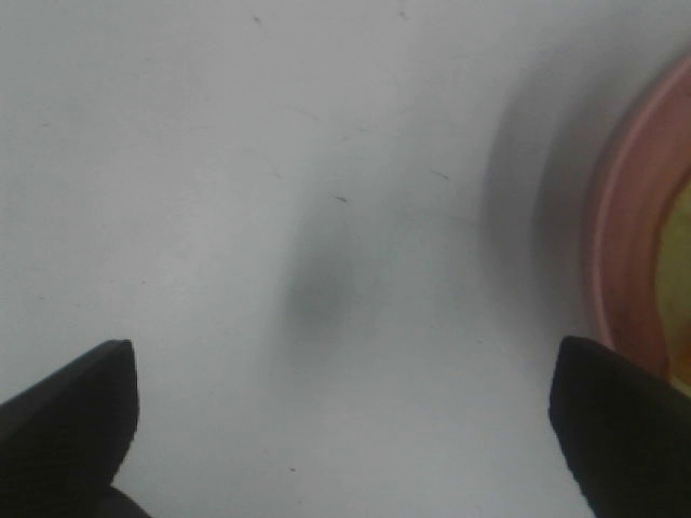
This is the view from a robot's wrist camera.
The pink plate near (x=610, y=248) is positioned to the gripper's right.
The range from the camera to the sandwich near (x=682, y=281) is 21cm.
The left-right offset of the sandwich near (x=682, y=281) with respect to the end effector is 13cm right.
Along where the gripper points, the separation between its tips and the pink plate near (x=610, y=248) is 10cm.
